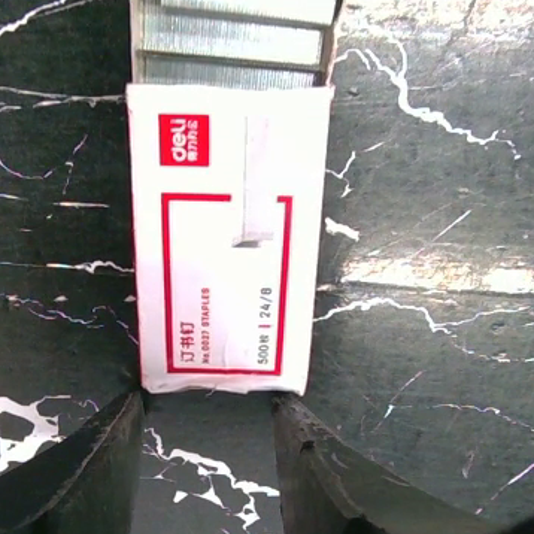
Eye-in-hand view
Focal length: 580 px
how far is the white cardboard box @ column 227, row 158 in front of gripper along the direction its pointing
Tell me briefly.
18 millimeters more.

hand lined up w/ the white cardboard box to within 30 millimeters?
No.

